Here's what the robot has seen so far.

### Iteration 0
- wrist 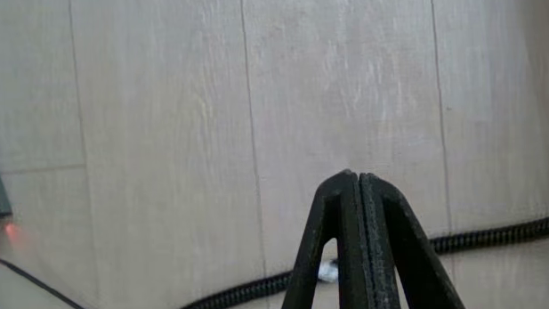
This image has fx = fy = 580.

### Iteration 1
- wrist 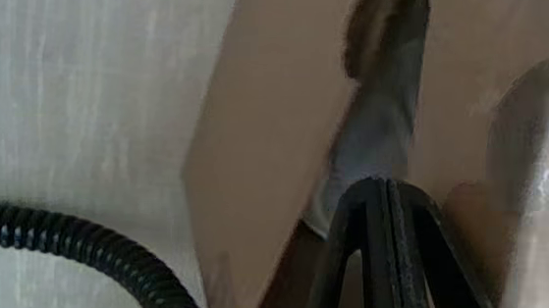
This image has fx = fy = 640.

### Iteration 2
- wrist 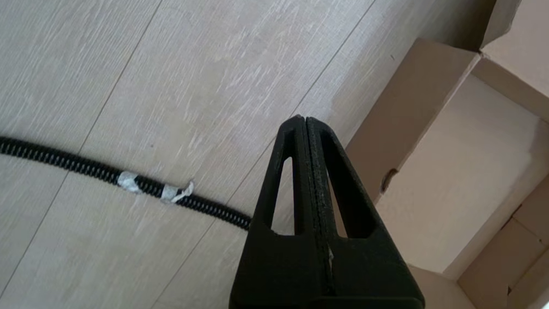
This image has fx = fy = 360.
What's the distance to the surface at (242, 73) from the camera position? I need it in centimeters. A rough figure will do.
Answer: 44 cm.
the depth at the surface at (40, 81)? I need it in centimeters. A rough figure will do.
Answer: 42 cm.
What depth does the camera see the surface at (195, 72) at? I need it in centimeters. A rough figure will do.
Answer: 44 cm.
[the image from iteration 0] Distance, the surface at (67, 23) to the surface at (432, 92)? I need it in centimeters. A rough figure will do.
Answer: 43 cm.
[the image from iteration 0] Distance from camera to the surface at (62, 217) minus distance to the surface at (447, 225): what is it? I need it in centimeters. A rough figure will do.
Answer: 11 cm.
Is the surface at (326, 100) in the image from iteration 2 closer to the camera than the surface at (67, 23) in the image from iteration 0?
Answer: Yes.
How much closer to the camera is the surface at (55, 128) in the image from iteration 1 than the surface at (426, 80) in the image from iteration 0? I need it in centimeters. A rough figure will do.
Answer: 28 cm.
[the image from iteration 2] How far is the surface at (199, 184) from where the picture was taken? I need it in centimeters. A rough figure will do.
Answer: 50 cm.
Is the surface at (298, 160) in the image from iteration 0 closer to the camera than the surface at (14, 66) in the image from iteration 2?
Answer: No.
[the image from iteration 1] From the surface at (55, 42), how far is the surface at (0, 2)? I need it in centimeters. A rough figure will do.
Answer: 3 cm.
